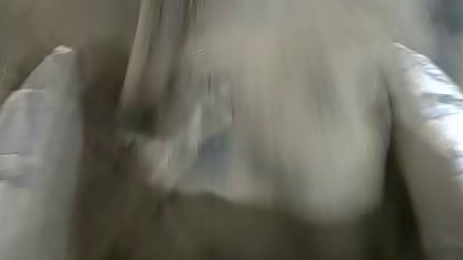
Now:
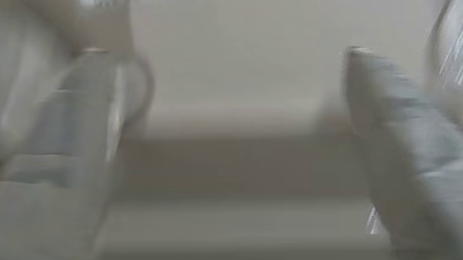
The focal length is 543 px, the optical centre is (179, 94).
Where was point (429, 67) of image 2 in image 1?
out of view
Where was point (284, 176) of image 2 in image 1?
out of view
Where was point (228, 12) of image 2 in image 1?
out of view
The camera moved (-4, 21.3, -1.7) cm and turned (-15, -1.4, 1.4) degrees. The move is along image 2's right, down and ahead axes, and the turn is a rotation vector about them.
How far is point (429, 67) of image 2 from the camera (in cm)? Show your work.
In image 1: out of view, so can't triangulate
Depth ≈ 49.8 cm
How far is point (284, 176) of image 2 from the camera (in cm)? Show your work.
In image 1: out of view, so can't triangulate
Depth ≈ 44.6 cm
